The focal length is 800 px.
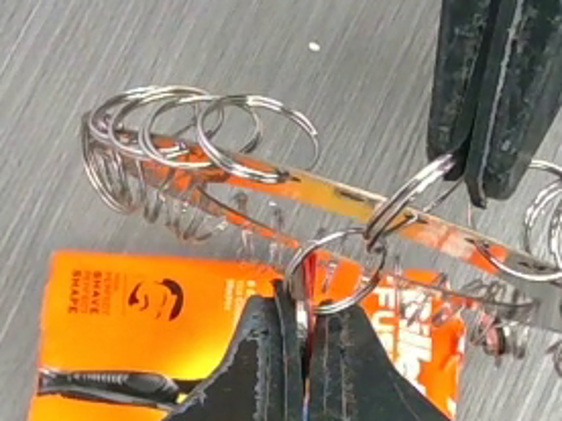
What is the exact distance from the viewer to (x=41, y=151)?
15.71 inches

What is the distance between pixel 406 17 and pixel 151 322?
187 millimetres

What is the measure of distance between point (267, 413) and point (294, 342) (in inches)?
1.01

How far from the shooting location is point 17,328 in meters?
0.382

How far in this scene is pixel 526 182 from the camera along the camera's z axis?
0.360m

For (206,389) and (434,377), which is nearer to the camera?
(206,389)

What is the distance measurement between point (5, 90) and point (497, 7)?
0.351 m

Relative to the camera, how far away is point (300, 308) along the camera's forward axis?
5.10 inches

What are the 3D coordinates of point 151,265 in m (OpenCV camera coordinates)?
(-0.056, 0.024, 0.354)

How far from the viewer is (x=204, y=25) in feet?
1.312

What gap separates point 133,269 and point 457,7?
0.270 metres

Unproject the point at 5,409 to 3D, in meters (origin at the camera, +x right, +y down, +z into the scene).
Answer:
(-0.127, 0.092, 0.375)

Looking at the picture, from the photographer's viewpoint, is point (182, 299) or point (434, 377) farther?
point (182, 299)

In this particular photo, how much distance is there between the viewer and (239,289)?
346 millimetres

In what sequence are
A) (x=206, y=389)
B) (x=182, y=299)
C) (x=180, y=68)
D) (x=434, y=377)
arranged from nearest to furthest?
(x=206, y=389) < (x=434, y=377) < (x=182, y=299) < (x=180, y=68)

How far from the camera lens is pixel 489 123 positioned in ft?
0.349

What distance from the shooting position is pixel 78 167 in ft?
1.293

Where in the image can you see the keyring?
(253, 173)
